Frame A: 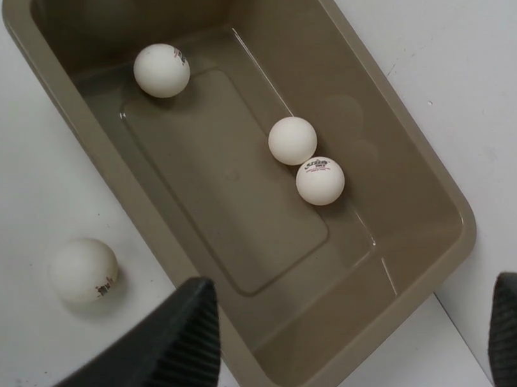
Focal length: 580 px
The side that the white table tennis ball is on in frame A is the left.
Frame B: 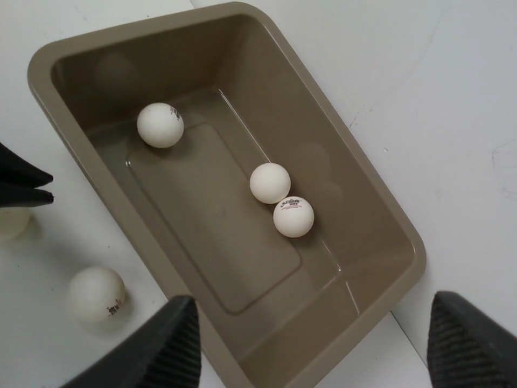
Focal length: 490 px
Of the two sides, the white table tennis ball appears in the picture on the left.
